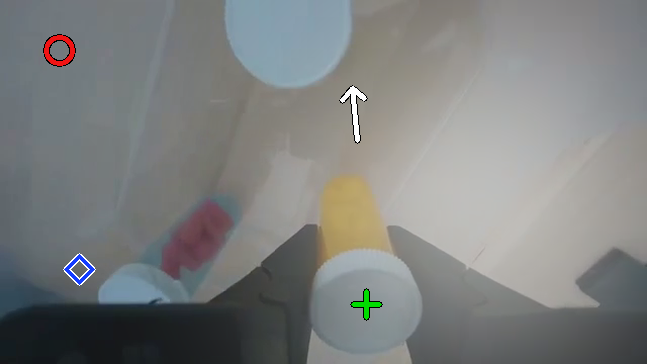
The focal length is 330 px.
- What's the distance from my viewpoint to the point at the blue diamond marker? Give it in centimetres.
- 19.0 cm
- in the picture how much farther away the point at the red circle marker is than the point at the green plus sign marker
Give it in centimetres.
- 7.2 cm
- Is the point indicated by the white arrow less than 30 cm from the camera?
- yes
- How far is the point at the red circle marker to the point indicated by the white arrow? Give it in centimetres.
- 12.9 cm
